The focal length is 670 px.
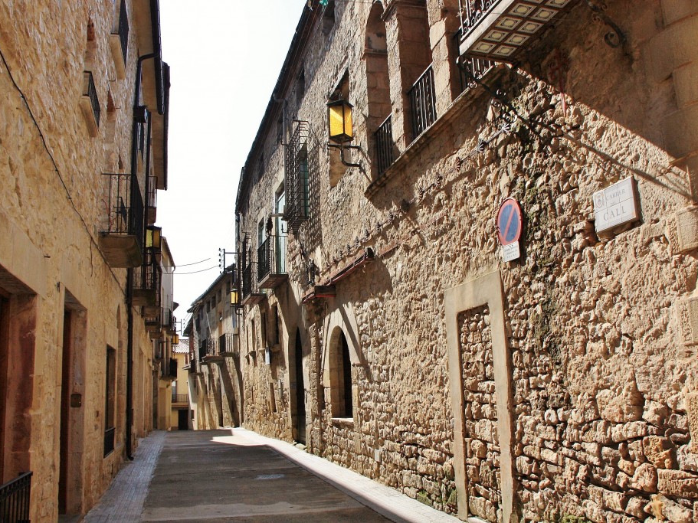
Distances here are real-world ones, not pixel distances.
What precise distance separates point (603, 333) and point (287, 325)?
406 inches

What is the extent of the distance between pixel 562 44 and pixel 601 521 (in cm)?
331

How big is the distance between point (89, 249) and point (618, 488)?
5.48m

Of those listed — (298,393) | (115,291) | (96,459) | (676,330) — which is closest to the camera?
(676,330)

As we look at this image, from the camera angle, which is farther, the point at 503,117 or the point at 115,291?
the point at 115,291

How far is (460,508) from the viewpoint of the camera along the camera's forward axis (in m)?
6.23

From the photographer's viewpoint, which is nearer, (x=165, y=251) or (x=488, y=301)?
(x=488, y=301)

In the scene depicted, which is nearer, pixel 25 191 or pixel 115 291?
pixel 25 191

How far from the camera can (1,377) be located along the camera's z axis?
4340mm

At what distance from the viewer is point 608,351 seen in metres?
4.33

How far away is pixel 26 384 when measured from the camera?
14.4 feet

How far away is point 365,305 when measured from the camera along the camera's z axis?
9125mm

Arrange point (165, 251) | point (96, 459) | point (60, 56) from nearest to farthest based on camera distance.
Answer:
point (60, 56), point (96, 459), point (165, 251)

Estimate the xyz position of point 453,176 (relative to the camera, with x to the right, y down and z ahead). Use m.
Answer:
(1.02, -0.83, 6.52)

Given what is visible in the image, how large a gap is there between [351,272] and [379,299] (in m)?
1.11

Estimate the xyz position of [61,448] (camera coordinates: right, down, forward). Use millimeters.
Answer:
(-2787, 1813, 6460)

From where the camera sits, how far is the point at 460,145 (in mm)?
6377

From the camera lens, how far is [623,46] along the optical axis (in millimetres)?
4261

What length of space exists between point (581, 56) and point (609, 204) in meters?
1.10

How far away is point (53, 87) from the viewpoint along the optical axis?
5.07 metres

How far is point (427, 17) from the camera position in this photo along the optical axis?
26.8 feet

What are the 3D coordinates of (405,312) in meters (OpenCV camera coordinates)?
(0.66, 0.60, 7.79)

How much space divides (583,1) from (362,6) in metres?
5.17
